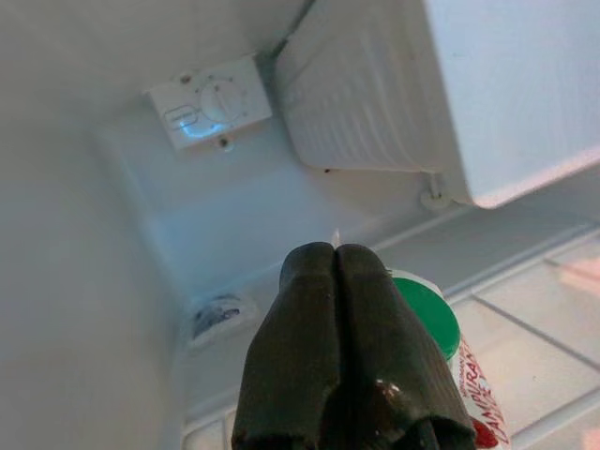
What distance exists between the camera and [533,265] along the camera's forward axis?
0.263m

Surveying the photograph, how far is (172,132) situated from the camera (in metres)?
0.290

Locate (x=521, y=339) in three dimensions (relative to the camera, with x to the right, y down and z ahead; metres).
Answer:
(0.124, 0.066, 0.214)

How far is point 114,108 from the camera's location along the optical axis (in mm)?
283

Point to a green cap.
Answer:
[427, 314]

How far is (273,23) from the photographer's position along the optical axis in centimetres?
23.5

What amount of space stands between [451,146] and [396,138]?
0.042 metres

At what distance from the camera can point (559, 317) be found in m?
0.217

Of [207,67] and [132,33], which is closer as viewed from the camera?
[132,33]

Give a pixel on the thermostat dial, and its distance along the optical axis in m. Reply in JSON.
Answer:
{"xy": [211, 107], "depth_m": 0.291}

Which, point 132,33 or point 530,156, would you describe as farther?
point 132,33

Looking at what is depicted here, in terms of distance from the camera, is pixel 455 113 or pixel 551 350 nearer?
pixel 455 113

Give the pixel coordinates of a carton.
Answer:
(473, 384)

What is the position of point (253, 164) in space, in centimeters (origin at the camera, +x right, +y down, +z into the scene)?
(-4.4, -5.3, 34.0)

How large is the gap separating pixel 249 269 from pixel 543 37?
28.3 cm

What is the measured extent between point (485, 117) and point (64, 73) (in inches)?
8.02

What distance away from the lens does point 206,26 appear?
0.681 ft

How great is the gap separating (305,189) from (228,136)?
0.275ft

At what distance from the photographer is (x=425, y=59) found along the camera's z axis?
0.117 m

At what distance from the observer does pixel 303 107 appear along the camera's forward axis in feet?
0.901
